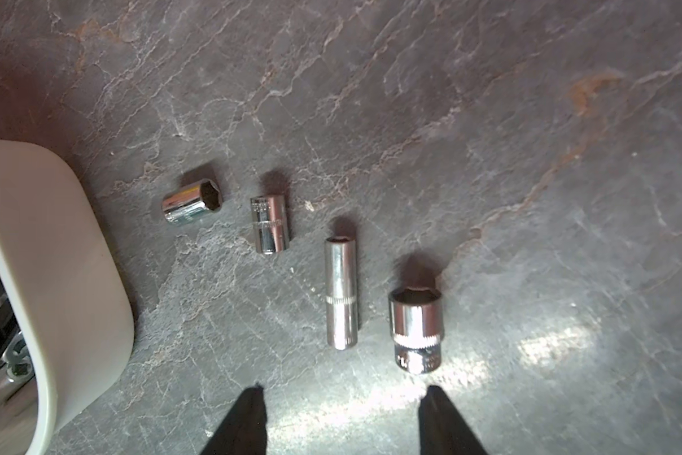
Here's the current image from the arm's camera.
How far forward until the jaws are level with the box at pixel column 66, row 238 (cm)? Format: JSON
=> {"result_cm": 10.1}
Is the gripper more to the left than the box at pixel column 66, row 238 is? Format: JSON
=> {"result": false}
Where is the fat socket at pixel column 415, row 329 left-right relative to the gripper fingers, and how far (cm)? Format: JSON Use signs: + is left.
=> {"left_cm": -3.2}
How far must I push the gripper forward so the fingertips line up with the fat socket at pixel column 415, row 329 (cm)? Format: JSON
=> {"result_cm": 5.7}
